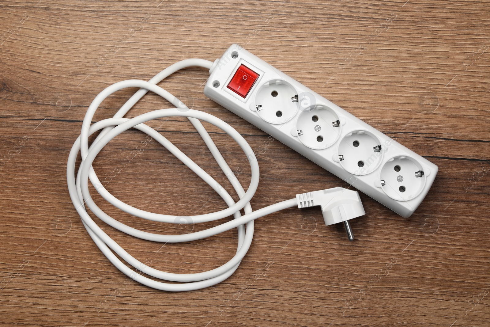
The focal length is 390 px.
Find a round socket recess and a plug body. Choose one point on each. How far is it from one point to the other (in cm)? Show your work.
Round socket recess: pixel (402, 178), depth ≈ 36.2 cm
Plug body: pixel (333, 204), depth ≈ 35.2 cm
Difference across the image ≈ 7.0 cm
Depth difference = 36.2 − 35.2 = 1.0 cm
Total distance = √(difference across the image² + depth difference²) = √(7.0² + 1.0²) = 7.1 cm
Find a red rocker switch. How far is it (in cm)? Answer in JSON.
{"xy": [243, 81], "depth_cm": 35.9}
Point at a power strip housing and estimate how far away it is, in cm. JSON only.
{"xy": [320, 130], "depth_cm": 36.4}
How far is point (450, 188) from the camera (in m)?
0.375
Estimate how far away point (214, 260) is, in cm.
37.1
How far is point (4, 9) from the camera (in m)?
0.393
